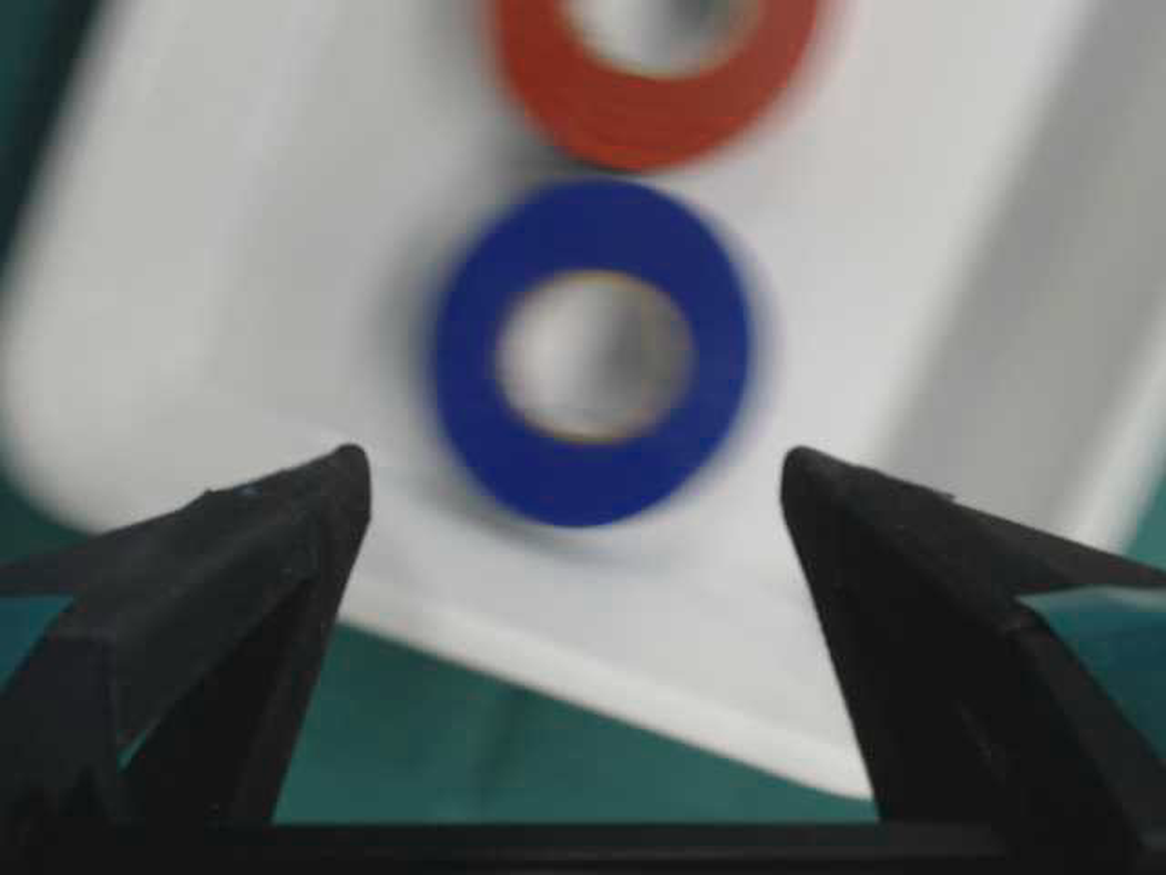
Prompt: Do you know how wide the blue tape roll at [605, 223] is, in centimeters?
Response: 7.1

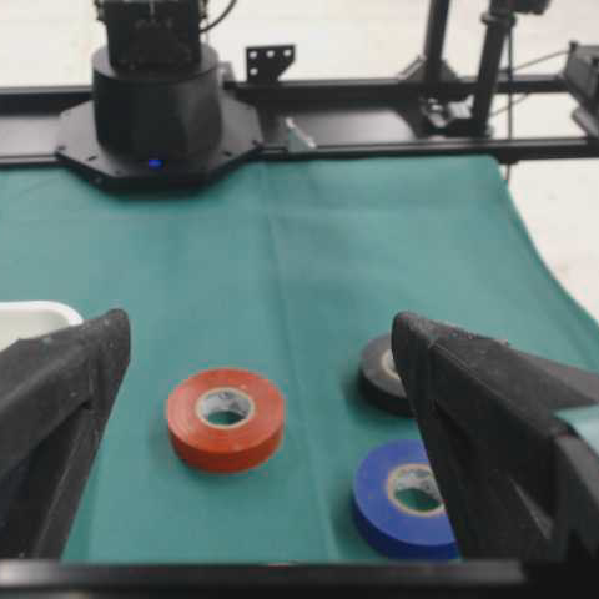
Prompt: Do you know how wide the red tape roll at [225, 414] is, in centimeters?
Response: 7.3

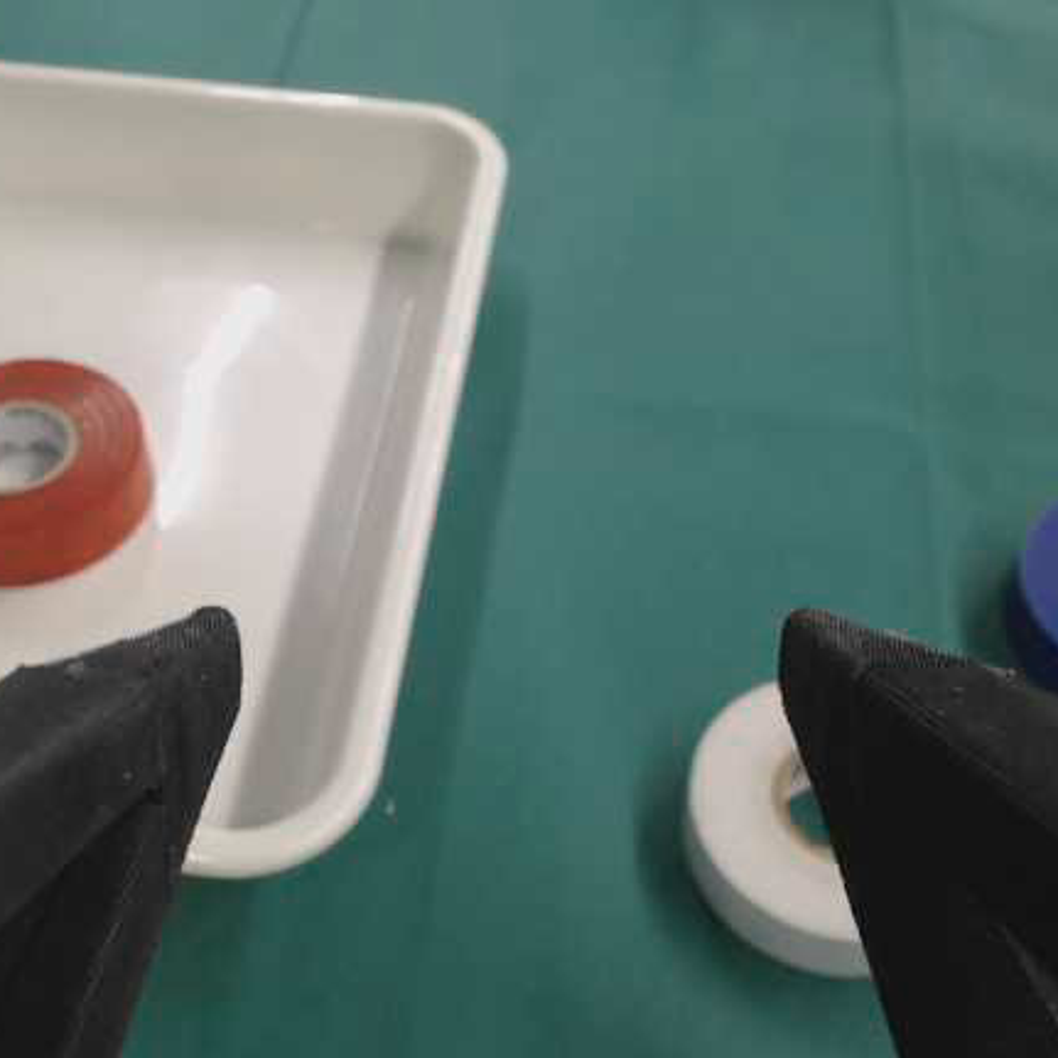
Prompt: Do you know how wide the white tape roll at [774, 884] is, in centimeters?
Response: 2.7

